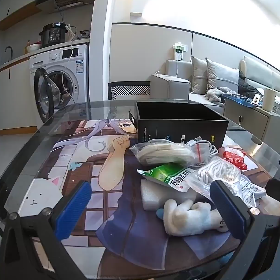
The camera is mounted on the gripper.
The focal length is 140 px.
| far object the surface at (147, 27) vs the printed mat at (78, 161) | the surface at (147, 27) |
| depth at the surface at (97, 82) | 114.2 cm |
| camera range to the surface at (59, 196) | 16.7 cm |
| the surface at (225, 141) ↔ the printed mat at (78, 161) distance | 34.3 cm |
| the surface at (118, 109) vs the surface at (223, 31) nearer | the surface at (118, 109) |
